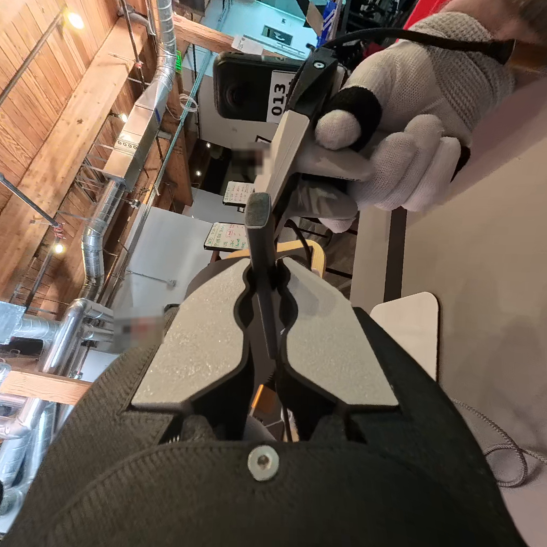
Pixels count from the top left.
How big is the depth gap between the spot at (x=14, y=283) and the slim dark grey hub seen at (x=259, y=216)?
about 237.4 cm
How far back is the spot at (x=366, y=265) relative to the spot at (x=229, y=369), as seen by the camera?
about 51.7 cm
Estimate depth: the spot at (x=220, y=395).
about 6.5 cm
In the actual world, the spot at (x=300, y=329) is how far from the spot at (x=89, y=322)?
about 383.5 cm
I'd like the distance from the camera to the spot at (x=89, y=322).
about 309.9 cm
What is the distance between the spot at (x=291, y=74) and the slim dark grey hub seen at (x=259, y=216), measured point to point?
about 18.4 cm
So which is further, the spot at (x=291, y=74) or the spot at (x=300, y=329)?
the spot at (x=291, y=74)
